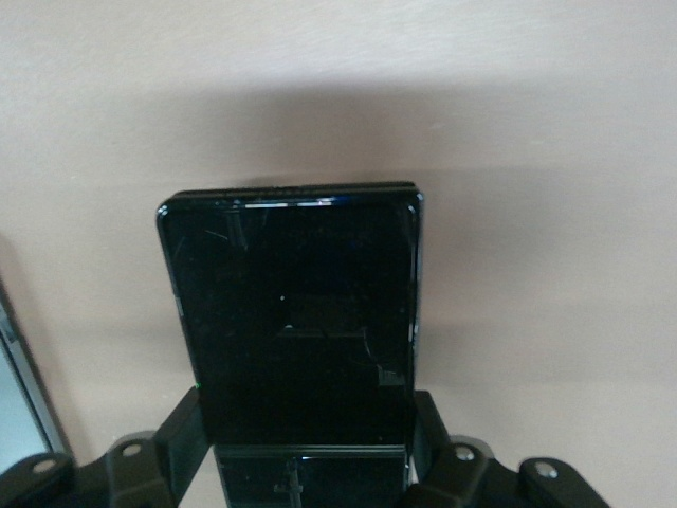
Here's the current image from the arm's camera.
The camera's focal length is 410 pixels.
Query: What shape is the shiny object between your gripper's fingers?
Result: It is a flat rectangle with rounded corners.
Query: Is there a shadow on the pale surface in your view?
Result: Yes, there is a soft shadow on the pale surface.
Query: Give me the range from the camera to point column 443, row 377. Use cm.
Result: 18.3 cm
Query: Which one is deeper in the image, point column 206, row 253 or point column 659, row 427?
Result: point column 659, row 427
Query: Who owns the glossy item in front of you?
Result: Can't tell from the photo.
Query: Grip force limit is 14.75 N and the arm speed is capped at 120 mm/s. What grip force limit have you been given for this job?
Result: 14.75 N
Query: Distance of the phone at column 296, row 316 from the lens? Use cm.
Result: 12.0 cm
